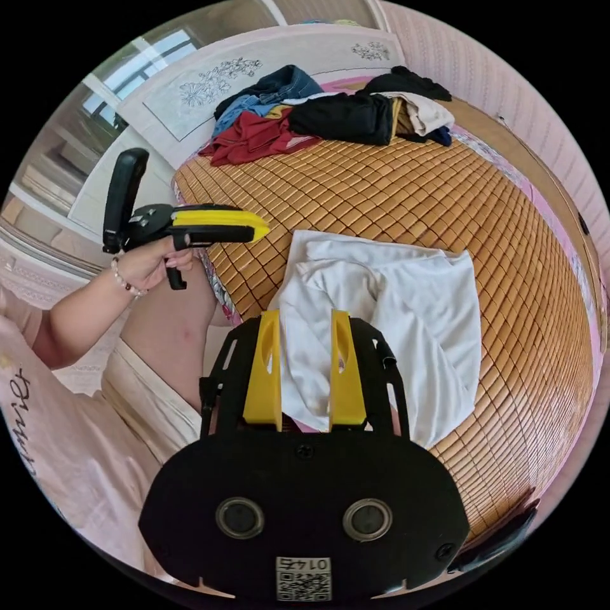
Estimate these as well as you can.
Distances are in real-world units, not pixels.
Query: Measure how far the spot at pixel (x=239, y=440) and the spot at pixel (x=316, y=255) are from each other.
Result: 27.5 centimetres
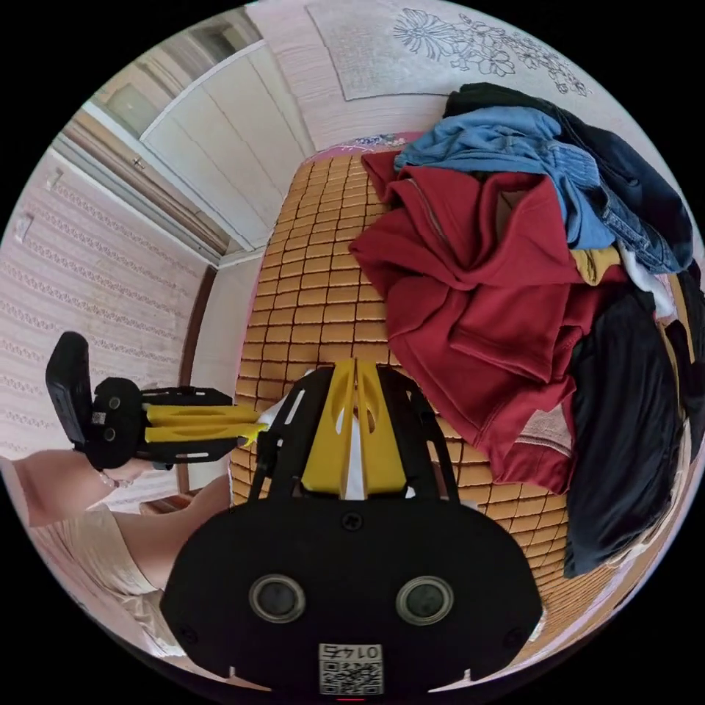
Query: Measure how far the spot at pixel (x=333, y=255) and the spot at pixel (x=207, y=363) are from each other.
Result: 116.4 centimetres
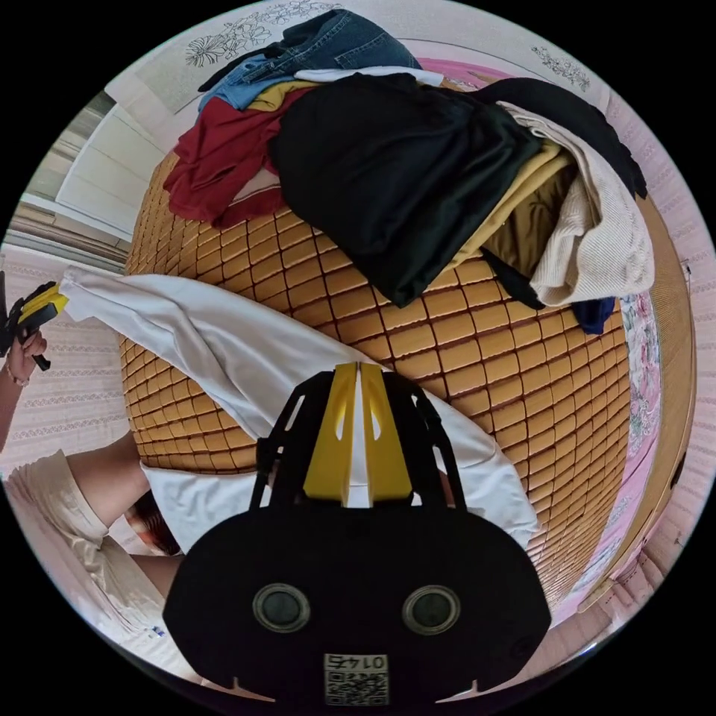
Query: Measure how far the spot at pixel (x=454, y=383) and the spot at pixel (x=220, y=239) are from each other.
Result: 33.2 centimetres
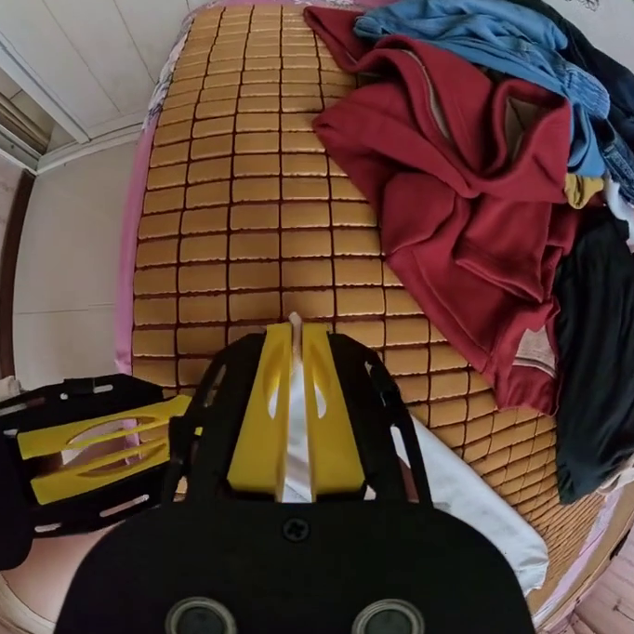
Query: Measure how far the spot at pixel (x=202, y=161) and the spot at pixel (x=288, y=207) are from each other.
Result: 9.9 centimetres
